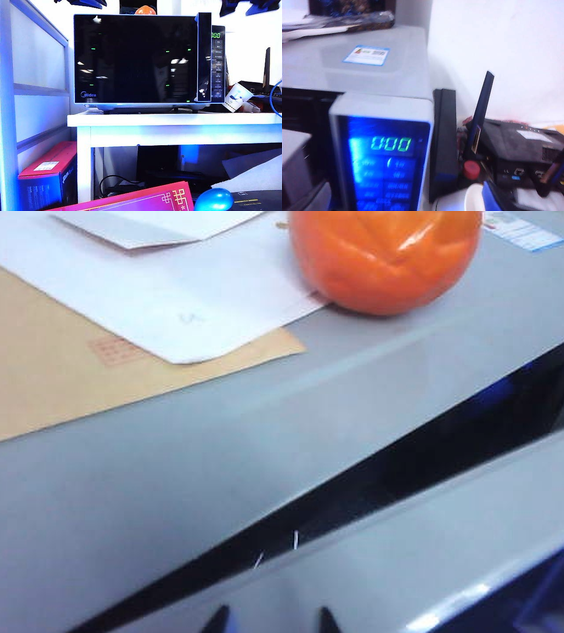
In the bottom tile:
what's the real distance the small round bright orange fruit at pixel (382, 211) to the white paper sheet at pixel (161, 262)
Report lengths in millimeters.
Approx. 99 mm.
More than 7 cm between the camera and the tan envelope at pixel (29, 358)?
Yep.
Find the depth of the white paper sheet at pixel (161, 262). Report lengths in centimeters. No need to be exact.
Approx. 23 cm.
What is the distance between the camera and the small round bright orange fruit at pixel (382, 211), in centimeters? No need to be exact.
Approx. 18 cm.
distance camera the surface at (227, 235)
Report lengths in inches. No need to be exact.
Approx. 10 in.
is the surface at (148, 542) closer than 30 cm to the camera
Yep.
